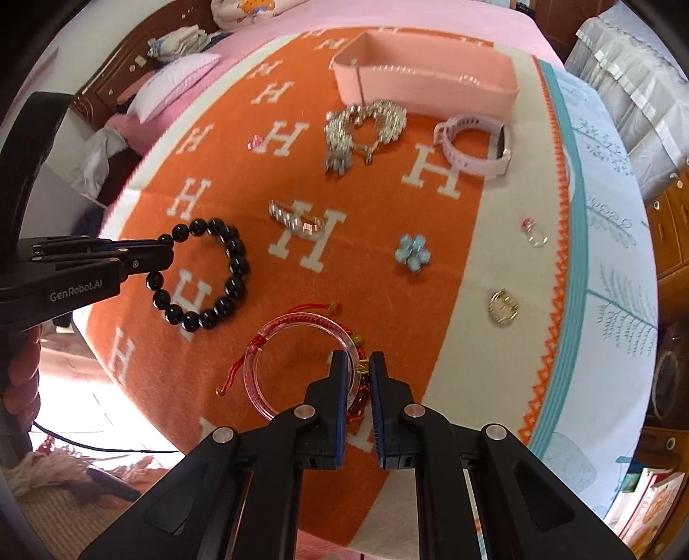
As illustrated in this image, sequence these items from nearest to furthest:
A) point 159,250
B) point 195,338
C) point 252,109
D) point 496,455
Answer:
point 496,455
point 159,250
point 195,338
point 252,109

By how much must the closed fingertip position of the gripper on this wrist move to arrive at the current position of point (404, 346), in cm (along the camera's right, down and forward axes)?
(2.6, -0.7, 1.9)

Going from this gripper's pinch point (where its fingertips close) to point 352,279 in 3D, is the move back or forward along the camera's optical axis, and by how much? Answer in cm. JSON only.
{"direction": "forward", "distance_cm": 3.5}

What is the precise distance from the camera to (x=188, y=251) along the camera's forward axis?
7.63 inches

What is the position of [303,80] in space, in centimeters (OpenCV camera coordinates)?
(-6.7, -27.5, 24.9)

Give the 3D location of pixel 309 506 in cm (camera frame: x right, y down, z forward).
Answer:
(-3.0, 13.4, 12.7)

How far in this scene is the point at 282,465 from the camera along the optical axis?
2.27 inches

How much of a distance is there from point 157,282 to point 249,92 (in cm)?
29.2

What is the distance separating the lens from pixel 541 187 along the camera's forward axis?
16.3 centimetres

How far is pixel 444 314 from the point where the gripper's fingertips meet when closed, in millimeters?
60

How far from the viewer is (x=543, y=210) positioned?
0.518ft

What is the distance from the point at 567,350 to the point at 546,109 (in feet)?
0.903

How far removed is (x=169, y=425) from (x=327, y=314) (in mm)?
161

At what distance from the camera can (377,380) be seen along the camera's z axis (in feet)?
0.325

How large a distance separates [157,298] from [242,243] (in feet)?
0.265

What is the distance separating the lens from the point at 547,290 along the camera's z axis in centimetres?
14.3

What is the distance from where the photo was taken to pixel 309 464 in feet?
0.218

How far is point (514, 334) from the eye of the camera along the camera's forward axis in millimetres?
140

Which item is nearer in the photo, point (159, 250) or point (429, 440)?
point (429, 440)

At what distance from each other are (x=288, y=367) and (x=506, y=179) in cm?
20.9

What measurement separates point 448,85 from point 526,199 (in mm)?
114

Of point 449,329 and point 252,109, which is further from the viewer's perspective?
point 252,109

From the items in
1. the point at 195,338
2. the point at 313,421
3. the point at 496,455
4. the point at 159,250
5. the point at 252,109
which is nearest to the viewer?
the point at 496,455

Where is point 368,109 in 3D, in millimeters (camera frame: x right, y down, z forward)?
(12, -173, 200)

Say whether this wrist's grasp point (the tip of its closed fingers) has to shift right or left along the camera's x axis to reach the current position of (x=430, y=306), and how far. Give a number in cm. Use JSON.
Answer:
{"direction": "right", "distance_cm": 4.3}

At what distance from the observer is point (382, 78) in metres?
0.171

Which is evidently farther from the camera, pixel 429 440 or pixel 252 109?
pixel 252 109
